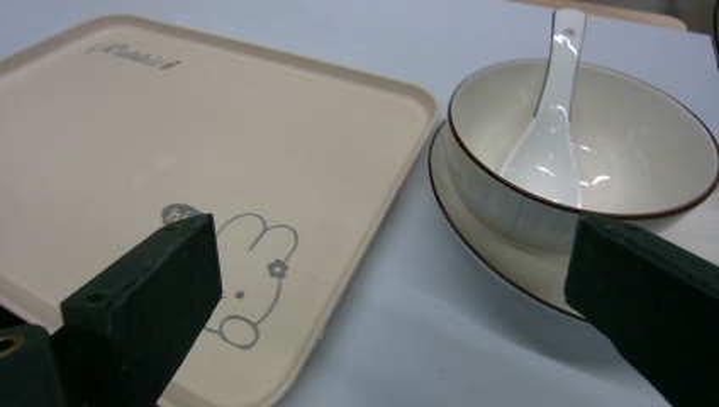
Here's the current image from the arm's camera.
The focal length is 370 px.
Q1. Camera distance of point x=602, y=180?
A1. 0.196m

Q2. Along the viewing direction, how far away is point x=255, y=197?
A2. 0.232m

Q3. Tell me how far into the scene point x=167, y=172 sits, measured from the camera.
A3. 0.248m

Q4. Find the distance between point x=144, y=126 and the camera.
A4. 0.280m

Q5. Which of point x=61, y=199 and point x=643, y=238 is at the greater distance from the camera?
A5. Point x=61, y=199

Q6. depth from camera for point x=470, y=177
A6. 0.164m

